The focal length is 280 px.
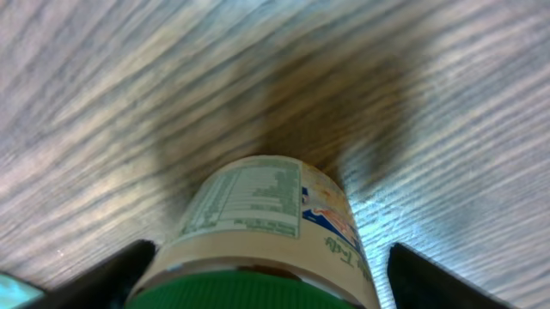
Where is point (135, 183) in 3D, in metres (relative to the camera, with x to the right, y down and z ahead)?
(-0.060, 0.013, 0.121)

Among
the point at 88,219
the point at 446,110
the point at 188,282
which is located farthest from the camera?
the point at 88,219

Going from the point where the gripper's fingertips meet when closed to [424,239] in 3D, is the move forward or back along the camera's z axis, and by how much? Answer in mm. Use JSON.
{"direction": "forward", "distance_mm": 24}

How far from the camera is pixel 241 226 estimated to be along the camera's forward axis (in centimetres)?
6.9

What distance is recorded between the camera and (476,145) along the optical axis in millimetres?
103

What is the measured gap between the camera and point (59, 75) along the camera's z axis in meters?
0.106

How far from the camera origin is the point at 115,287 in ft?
0.231

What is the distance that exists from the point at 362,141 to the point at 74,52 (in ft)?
0.369

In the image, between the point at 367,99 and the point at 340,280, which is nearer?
the point at 340,280

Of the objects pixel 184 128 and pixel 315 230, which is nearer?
pixel 315 230

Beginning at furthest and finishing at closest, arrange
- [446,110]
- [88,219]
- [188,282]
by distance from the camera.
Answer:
[88,219] > [446,110] > [188,282]

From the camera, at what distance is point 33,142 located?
0.386 ft

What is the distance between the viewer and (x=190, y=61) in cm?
10.0

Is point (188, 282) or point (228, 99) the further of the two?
point (228, 99)

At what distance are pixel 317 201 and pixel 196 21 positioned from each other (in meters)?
0.073

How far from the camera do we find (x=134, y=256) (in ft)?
0.264

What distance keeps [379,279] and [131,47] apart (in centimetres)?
14.3

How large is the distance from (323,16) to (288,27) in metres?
0.012

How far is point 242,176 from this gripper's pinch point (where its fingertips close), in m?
0.029

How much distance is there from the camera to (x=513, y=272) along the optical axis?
0.396 feet

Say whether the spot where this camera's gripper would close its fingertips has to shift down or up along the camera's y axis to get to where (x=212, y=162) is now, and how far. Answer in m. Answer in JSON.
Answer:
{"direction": "up", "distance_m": 0.031}

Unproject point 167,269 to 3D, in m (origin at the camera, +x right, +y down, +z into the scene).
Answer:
(-0.024, 0.026, 0.063)

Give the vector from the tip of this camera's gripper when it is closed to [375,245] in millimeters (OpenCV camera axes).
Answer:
(46, 5, 27)

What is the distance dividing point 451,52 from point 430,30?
0.011 metres

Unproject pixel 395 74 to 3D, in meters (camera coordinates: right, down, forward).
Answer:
(0.043, -0.028, 0.096)

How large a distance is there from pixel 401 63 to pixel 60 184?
15.0cm

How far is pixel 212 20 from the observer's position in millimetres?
95
